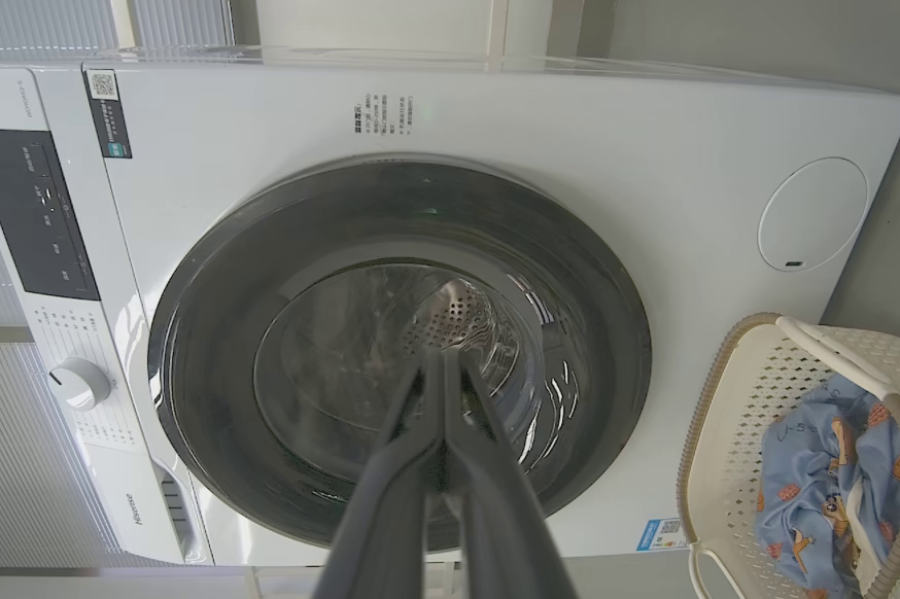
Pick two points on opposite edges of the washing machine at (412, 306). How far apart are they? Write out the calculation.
Physical size: about 75.4 cm
Edge pixels: (23, 306), (824, 306)
Size in pixels = 824 - 23 = 801 px
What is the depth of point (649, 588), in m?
0.88
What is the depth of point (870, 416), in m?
0.39
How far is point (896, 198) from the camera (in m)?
0.43
